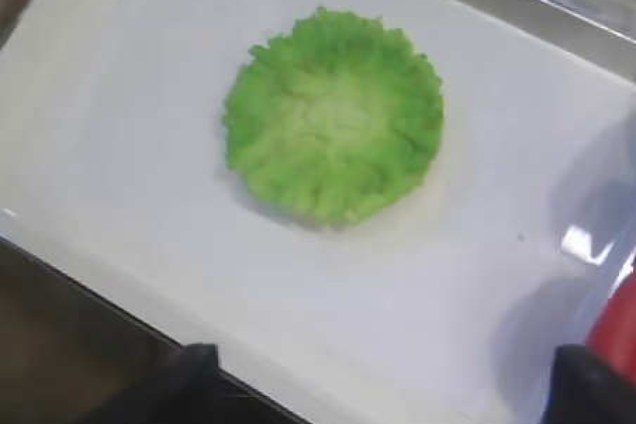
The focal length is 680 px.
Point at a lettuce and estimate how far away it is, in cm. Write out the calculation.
Position in the image: (334, 120)
Edge pixels: (243, 72), (429, 165)
Size in pixels = sqrt((429 - 243)^2 + (165 - 72)^2) = 208 px
True size: about 11.4 cm
Distance = focal length * true size / size in pixels = 680 * 11.4 / 208 = 37.3 cm
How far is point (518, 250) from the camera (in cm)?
36.7
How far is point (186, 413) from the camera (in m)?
0.101
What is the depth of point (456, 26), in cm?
39.0
